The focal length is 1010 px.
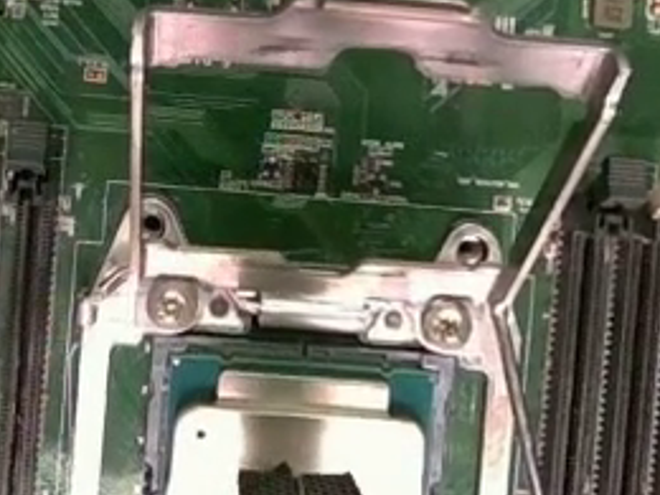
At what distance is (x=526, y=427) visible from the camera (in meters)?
0.183

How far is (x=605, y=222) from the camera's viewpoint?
18.1 cm

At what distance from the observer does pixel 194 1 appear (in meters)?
0.168

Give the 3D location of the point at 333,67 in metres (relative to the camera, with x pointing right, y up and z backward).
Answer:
(0.001, 0.031, -0.173)

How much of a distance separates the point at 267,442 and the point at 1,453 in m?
0.047

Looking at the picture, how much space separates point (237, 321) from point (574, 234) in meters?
0.061

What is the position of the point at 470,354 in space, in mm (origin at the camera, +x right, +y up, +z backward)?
(24, -18, -179)

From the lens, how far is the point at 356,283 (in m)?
0.171

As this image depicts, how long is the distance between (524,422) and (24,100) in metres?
0.103

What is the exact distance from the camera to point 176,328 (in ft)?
0.553

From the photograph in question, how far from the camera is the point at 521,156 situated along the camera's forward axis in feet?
0.587

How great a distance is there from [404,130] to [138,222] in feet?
0.160

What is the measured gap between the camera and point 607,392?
183mm

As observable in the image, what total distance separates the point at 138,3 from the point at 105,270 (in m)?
0.046

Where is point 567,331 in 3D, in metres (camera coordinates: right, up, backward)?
(0.041, -0.014, -0.182)

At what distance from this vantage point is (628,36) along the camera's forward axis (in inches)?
7.05

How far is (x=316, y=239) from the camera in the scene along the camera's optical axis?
0.577ft

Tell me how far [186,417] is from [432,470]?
44 millimetres
